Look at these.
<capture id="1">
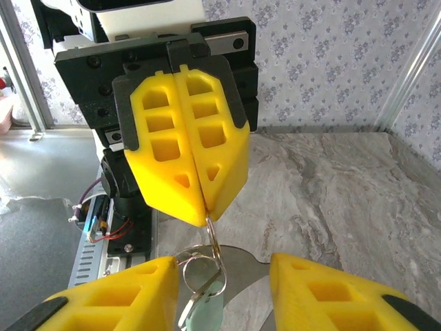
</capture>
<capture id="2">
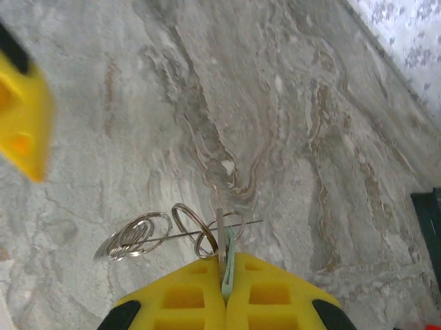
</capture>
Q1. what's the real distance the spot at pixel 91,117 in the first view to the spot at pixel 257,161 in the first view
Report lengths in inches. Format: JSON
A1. {"estimate_in": 22}

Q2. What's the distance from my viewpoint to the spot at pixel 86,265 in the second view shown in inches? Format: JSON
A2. {"estimate_in": 12}

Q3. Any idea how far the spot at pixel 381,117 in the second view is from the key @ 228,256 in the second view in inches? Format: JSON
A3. {"estimate_in": 21}

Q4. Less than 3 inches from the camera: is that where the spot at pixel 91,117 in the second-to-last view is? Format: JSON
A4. {"estimate": false}

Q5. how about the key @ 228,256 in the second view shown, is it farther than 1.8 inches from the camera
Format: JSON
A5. {"estimate": true}

